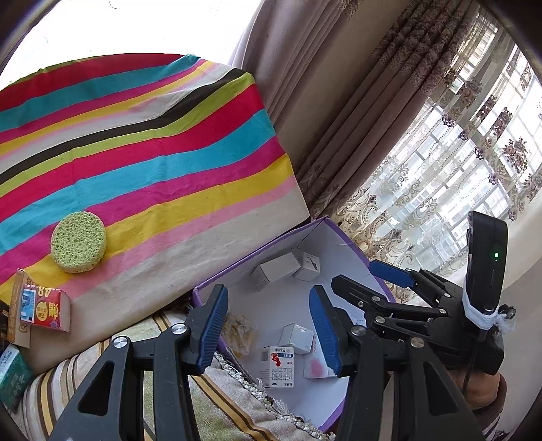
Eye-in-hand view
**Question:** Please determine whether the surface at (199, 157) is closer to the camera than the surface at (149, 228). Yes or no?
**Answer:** no

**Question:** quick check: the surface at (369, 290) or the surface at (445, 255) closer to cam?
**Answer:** the surface at (369, 290)

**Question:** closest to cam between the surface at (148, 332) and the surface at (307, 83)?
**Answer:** the surface at (148, 332)

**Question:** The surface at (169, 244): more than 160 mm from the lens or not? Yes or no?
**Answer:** yes

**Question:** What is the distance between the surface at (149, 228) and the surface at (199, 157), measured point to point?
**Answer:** 180 mm

